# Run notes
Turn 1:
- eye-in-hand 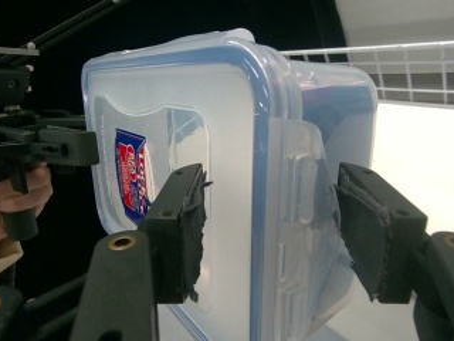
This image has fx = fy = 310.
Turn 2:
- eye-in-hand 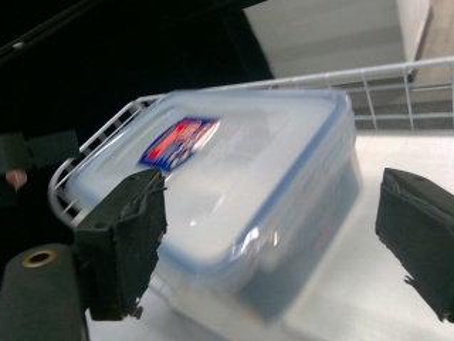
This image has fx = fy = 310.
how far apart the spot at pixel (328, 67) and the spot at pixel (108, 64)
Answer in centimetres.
89.5
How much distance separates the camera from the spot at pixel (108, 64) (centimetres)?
104.8
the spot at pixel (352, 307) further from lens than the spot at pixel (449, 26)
no
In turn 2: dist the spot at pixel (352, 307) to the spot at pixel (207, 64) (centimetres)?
115.1
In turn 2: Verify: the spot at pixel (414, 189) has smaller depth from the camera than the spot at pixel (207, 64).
yes
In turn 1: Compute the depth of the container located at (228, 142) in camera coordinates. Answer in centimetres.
10.0
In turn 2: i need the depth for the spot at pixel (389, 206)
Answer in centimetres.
9.2
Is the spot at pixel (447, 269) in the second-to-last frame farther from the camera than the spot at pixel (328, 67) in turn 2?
no
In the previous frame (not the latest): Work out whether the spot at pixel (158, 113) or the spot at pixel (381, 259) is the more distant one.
spot at pixel (158, 113)
